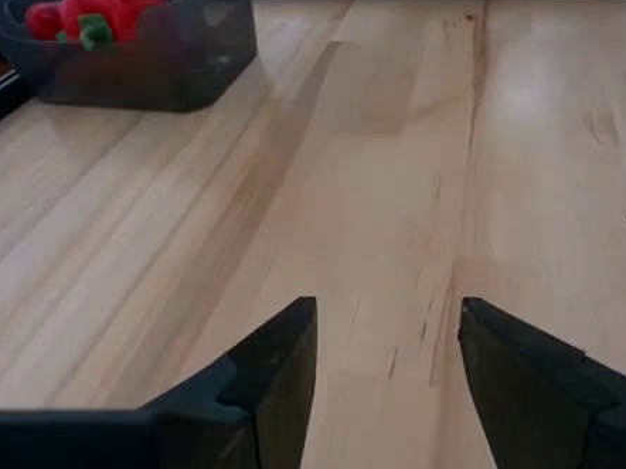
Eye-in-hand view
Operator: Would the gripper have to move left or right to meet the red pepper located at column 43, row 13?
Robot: Left, that's it.
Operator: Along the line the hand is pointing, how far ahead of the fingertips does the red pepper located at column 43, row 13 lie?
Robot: Still 31 centimeters.
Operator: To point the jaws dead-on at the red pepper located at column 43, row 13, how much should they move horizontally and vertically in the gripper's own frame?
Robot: Shift 26 centimeters to the left and 10 centimeters up.
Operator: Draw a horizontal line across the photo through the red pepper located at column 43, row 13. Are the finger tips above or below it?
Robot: The finger tips appear below the red pepper located at column 43, row 13 in the photo.
